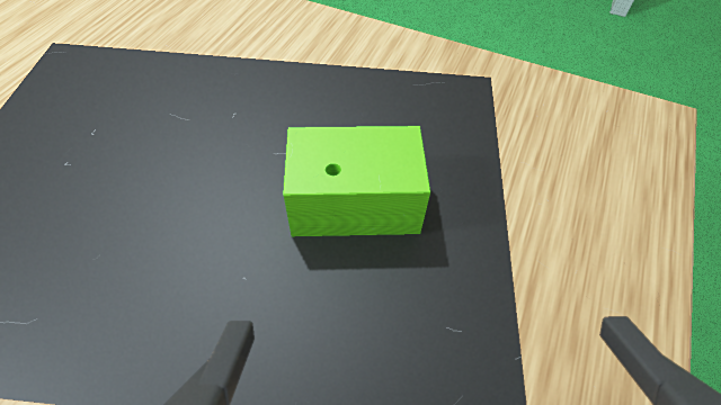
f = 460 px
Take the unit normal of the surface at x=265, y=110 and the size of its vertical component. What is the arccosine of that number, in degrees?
0

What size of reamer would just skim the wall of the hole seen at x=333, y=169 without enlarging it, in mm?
9

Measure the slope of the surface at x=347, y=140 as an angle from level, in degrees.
0

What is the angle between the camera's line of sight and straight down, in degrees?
36

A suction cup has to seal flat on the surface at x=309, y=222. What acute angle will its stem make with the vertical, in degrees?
90

